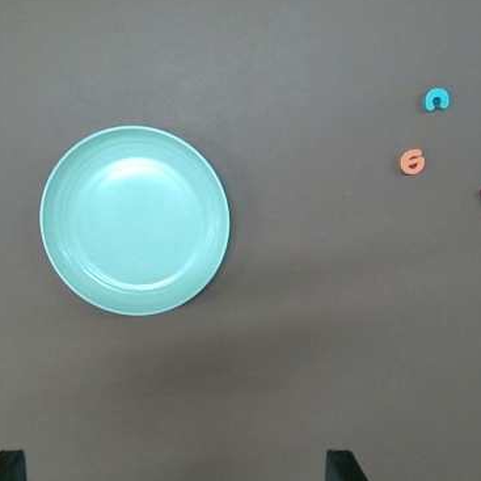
the green plate at (x=134, y=210) L/R of the jaws = left
Hand cam up/down from the gripper axis for the green plate at (x=134, y=210) = up
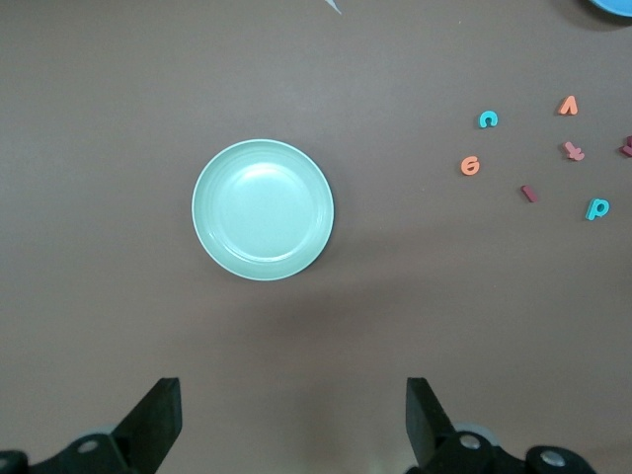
the green plate at (x=262, y=206) L/R of the jaws = left
Hand cam up/down from the gripper axis for the green plate at (x=262, y=206) = up
